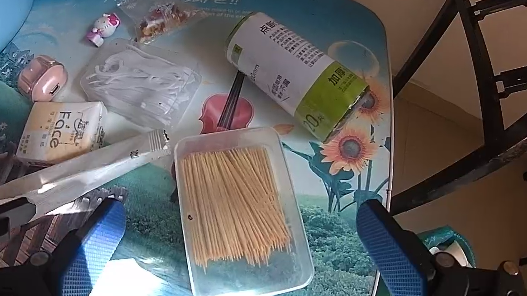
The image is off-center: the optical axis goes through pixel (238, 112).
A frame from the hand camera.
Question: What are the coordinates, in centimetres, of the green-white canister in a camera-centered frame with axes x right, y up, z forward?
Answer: (4.3, 1.9, 15.8)

